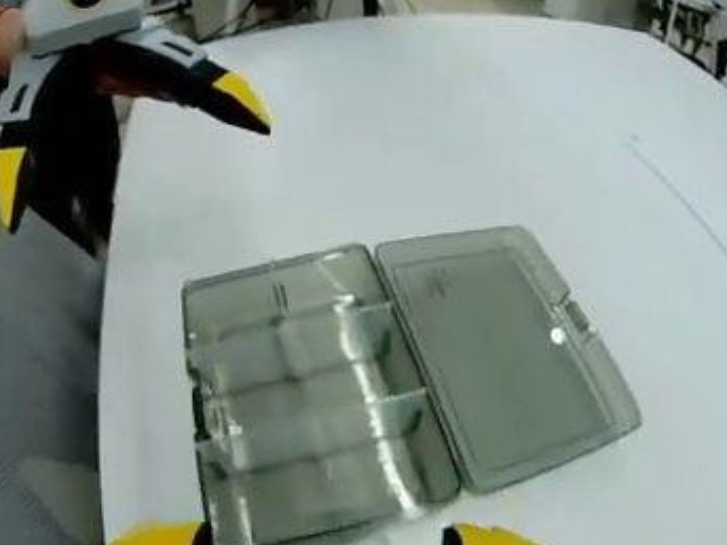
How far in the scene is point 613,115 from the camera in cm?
50.5

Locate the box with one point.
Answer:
(315, 404)

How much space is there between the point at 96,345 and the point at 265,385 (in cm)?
15.9

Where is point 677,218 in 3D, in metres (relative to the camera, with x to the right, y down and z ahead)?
(0.315, -0.065, 0.370)

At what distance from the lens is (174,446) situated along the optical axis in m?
0.23

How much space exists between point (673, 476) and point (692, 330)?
0.412 feet

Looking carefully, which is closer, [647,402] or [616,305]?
[647,402]

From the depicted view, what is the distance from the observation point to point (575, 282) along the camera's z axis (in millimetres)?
310

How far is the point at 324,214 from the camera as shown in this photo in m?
0.36

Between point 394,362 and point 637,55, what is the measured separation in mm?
885

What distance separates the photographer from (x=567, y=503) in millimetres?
205

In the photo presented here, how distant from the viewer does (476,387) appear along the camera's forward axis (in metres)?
0.23

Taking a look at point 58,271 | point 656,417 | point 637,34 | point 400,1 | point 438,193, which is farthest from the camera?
point 400,1

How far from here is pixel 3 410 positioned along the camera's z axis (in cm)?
20.2

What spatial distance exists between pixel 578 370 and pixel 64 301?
0.36m

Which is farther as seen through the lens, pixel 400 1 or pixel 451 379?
pixel 400 1

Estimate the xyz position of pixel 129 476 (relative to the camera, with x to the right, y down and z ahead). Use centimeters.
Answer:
(-13.4, 11.5, 21.3)

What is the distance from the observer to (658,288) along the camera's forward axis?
1.010ft
